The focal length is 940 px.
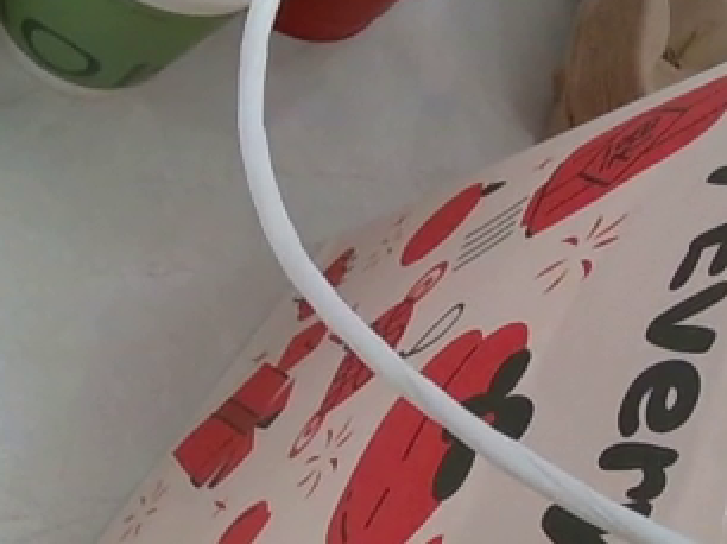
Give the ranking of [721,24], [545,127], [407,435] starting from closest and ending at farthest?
[407,435], [721,24], [545,127]

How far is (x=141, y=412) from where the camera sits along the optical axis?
0.34m

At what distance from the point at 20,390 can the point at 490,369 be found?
7.81 inches

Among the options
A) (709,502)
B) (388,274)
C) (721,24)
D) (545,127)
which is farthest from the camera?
(545,127)

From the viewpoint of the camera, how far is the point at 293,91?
1.309 ft

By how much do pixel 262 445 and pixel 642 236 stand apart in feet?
0.44

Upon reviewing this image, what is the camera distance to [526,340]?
0.18m

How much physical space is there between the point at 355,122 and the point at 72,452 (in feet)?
0.60

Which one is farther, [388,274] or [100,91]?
[100,91]

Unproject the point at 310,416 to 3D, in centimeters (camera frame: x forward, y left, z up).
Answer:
(24.7, 1.4, -3.9)

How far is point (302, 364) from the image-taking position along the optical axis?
0.948 feet

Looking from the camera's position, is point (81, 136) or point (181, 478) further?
point (81, 136)

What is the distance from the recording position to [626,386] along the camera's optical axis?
140 mm

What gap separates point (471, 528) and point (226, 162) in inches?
9.93

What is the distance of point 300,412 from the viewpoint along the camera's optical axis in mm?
256

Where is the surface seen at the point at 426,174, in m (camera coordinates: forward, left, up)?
(0.426, -0.029, 0.043)

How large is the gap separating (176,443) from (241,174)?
109mm

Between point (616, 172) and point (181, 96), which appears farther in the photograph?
point (181, 96)

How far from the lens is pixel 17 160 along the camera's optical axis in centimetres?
33.5

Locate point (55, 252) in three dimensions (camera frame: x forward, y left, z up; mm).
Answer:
(334, 107, 6)

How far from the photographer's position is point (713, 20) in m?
0.43

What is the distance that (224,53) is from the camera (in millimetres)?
386

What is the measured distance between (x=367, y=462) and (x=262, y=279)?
7.24 inches
